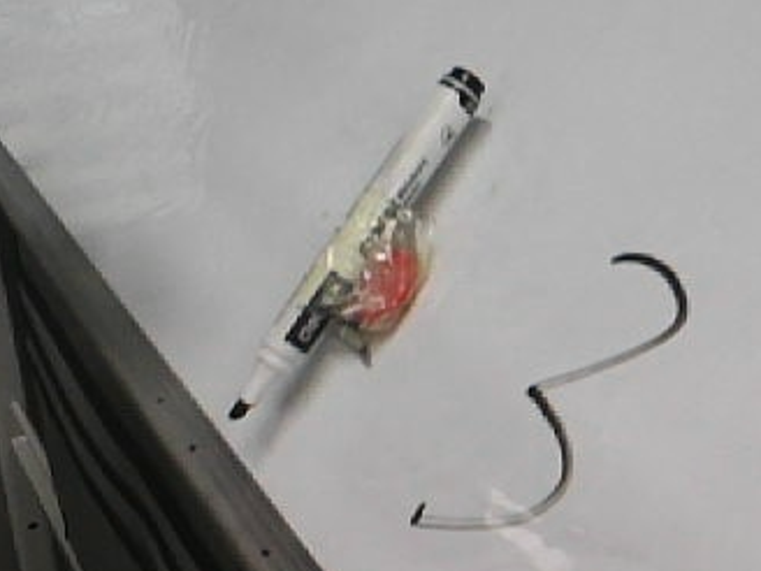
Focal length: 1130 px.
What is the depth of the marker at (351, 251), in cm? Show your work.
Physical size ~ 13.5 cm
Edges: (235, 419), (473, 75)
Size in the image = sqrt((473 - 235)**2 + (419 - 75)**2) = 418 px
Distance from the camera = focal length * physical size / size in the image = 1130 * 13.5 / 418 = 36.5 cm
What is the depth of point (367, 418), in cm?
36.3
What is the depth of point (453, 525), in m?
0.328
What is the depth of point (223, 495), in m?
0.381
